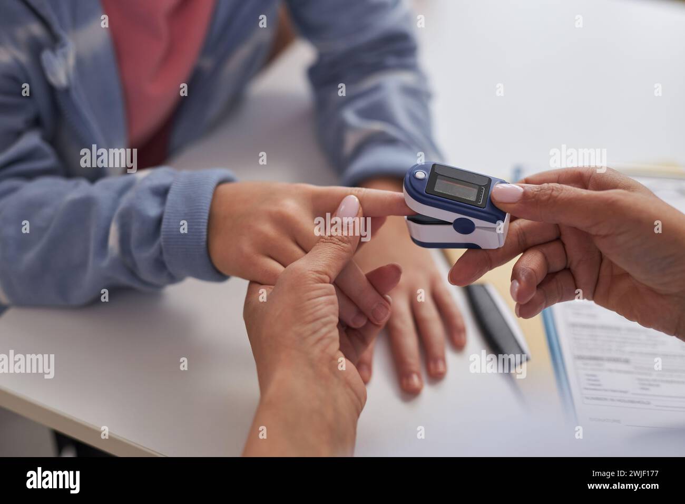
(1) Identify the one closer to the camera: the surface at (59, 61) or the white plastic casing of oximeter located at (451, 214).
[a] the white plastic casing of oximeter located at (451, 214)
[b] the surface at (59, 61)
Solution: [a]
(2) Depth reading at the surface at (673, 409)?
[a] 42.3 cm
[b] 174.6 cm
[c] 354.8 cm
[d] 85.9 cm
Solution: [a]
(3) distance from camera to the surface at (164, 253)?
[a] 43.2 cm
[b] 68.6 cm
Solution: [a]
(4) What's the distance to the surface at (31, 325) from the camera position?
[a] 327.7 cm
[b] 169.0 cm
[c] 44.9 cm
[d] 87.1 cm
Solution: [c]
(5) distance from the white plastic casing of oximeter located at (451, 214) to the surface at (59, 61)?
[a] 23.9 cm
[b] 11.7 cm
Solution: [a]
